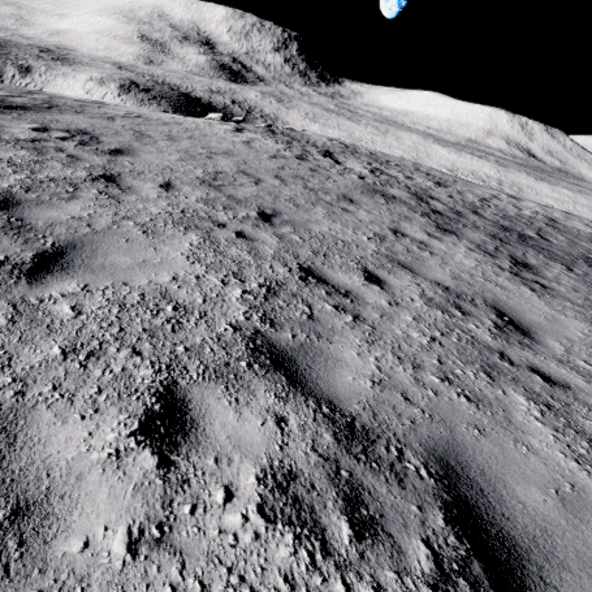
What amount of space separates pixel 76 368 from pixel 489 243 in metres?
9.97

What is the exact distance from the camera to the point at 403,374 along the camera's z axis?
393cm

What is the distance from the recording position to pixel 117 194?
6.27 m

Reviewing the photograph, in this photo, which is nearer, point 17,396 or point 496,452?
point 17,396

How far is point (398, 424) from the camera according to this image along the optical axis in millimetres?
3233

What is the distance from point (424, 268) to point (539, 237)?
8.02 m

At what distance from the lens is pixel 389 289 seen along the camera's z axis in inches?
231

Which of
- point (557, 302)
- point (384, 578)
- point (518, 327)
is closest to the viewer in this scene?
point (384, 578)

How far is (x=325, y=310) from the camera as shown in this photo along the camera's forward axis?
465 cm

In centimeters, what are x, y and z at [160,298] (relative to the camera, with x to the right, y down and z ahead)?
(-130, 2, 386)

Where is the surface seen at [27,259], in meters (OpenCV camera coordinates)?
(-2.63, -0.36, 3.83)

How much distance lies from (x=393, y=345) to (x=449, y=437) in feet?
4.05

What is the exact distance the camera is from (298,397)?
314cm

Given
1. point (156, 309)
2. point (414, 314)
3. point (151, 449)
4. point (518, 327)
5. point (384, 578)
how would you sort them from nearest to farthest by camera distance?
point (384, 578) → point (151, 449) → point (156, 309) → point (414, 314) → point (518, 327)

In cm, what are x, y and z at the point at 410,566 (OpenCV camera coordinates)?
(56, 135, 223)

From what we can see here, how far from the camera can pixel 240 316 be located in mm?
3960

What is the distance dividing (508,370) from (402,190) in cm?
1108

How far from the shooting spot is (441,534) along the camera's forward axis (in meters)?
2.47

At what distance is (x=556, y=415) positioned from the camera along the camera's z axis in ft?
13.4

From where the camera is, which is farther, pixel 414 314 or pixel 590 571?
pixel 414 314

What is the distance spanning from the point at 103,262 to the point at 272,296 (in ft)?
6.03

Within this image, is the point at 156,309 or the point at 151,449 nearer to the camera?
the point at 151,449

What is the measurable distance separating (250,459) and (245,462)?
0.04 m
